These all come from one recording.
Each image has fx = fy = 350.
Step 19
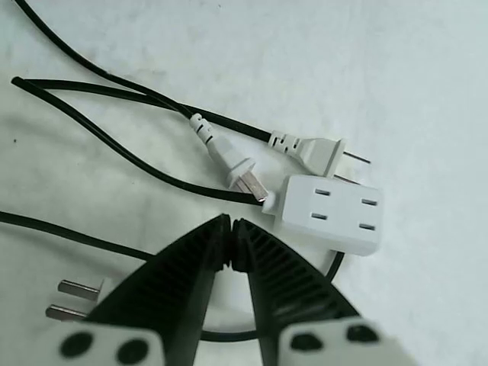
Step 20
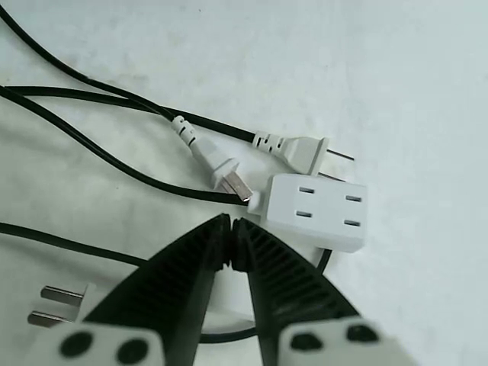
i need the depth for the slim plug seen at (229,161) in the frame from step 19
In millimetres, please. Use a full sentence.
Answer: The slim plug seen at (229,161) in the frame from step 19 appears at a camera distance of 163 millimetres.
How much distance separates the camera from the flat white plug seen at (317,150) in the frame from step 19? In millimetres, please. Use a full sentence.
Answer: Relative to the camera, the flat white plug seen at (317,150) in the frame from step 19 sits at a depth of 184 millimetres.
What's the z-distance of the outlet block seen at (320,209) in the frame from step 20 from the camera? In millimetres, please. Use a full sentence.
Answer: The distance between the lens and the outlet block seen at (320,209) in the frame from step 20 is 161 millimetres.
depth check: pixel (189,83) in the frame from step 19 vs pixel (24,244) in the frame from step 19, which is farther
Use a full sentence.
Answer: Ranking pixel (189,83) in the frame from step 19 and pixel (24,244) in the frame from step 19 by depth, the farther comes out as pixel (189,83) in the frame from step 19.
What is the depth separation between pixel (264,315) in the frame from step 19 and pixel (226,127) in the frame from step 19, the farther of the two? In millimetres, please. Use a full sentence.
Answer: The distance from the camera to pixel (226,127) in the frame from step 19 minus the distance to pixel (264,315) in the frame from step 19 comes out to 97 millimetres.
